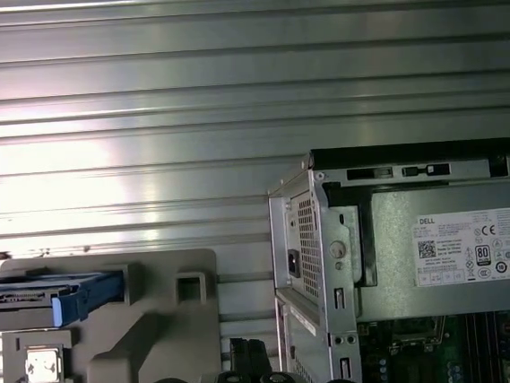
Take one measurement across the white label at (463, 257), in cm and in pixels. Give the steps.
Actual span ≈ 4.1 cm
Opposite edges: (460, 213), (466, 282)
Span in the image = sqrt((466 - 460)^2 + (282 - 213)^2) = 69 px
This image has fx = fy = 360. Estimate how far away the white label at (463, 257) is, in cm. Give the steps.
Depth = focal length * actual span / span in the image = 360 * 4.1 / 69 = 21.4 cm
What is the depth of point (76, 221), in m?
0.365
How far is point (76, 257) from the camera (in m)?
0.359
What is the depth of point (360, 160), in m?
0.202
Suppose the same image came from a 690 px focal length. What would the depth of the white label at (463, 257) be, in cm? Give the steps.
Depth = focal length * actual span / span in the image = 690 * 4.1 / 69 = 41.0 cm
